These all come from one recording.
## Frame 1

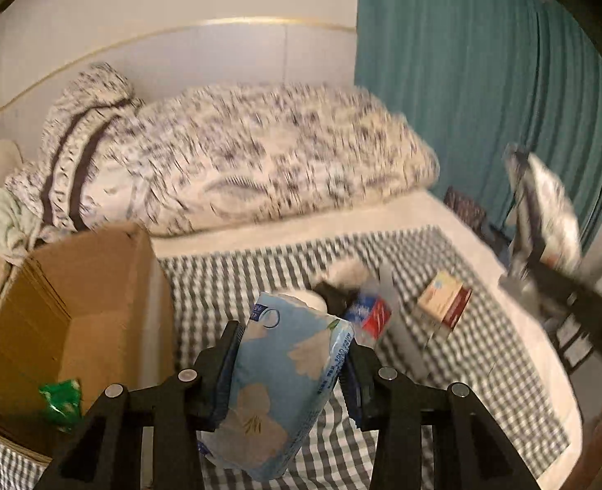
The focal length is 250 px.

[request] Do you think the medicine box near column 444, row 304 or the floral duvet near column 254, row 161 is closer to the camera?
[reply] The medicine box
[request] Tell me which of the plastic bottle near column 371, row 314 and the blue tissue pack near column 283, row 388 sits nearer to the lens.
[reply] The blue tissue pack
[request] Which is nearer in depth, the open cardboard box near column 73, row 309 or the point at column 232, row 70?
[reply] The open cardboard box near column 73, row 309
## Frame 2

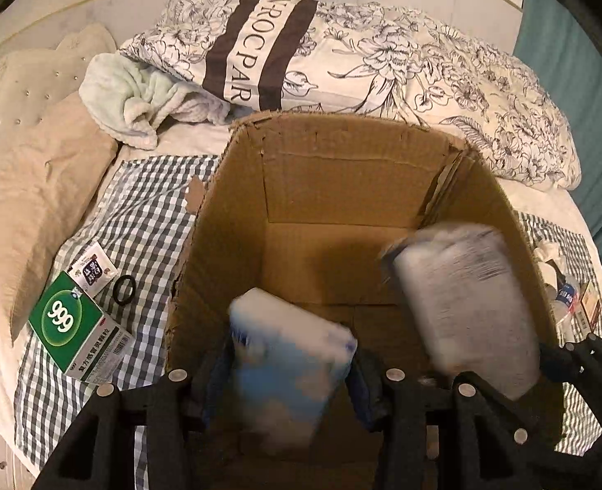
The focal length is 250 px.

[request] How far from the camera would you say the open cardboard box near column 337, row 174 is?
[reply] 24.4 cm
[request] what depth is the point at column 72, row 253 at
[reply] 25.2 cm
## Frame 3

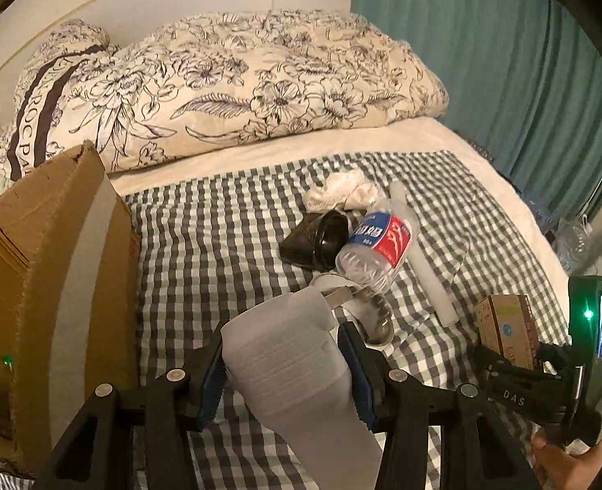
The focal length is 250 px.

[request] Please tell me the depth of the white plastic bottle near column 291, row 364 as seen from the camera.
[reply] 7.7 cm
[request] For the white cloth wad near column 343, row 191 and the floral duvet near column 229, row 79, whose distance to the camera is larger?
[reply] The floral duvet
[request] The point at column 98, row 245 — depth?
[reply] 15.8 cm
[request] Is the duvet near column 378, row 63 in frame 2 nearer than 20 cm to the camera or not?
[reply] No
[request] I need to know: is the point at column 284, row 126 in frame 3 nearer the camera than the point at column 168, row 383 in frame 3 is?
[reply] No
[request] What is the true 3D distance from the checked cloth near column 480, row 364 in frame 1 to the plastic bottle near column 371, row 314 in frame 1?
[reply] 20.8 cm
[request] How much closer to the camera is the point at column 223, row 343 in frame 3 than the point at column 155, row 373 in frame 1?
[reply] 9.0 cm
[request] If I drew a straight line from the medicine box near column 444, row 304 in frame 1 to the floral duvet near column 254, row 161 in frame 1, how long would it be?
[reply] 43.3 cm
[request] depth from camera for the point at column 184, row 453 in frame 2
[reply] 3.9 cm
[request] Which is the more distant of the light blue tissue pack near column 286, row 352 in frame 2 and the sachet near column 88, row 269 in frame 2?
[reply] The sachet
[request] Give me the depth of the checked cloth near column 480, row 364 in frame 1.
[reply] 28.1 cm
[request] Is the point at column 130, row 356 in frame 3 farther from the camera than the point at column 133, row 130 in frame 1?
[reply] No
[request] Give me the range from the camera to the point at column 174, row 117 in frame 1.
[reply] 48.6 cm
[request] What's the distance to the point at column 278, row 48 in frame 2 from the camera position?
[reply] 29.8 cm
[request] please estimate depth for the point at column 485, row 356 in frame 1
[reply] 28.9 cm
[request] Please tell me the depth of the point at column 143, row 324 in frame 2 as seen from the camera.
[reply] 23.3 cm
